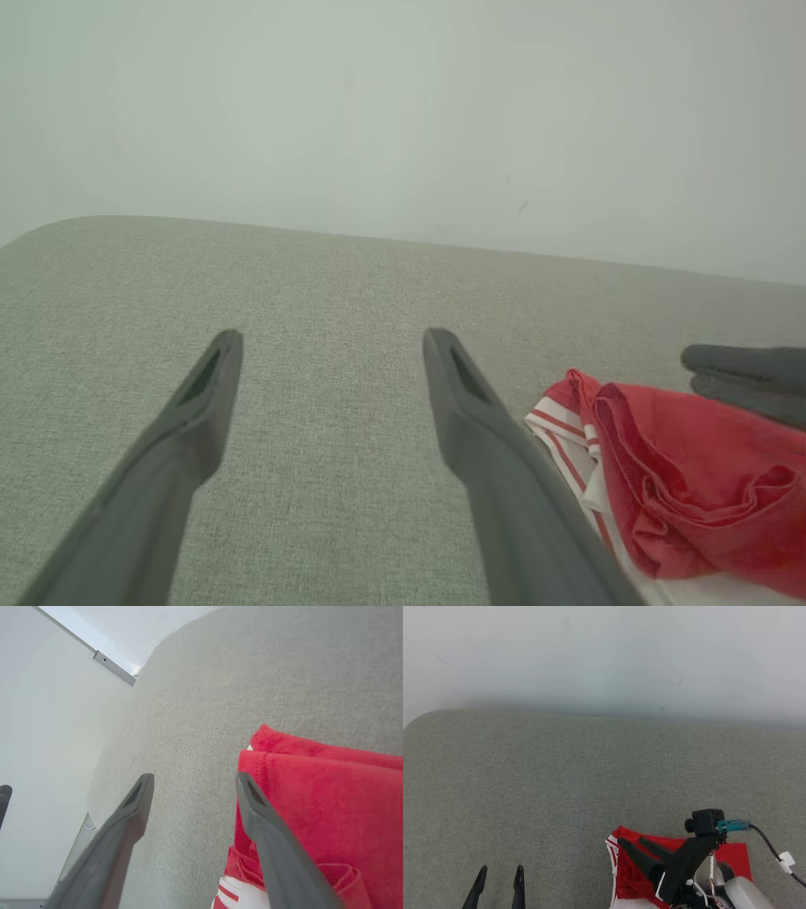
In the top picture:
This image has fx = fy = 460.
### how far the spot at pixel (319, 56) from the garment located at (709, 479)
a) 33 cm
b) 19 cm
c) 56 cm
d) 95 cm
c

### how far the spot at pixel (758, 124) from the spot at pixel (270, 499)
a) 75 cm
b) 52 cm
a

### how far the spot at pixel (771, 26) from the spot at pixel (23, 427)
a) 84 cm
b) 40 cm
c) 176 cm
a

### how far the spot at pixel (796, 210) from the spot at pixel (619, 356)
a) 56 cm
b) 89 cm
a

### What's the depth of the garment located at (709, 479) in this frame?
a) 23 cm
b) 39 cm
a

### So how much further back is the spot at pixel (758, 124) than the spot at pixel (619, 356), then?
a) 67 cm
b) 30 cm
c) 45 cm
b

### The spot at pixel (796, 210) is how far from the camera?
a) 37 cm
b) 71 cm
b

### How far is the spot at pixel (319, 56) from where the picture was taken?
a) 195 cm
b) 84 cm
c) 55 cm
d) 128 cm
c

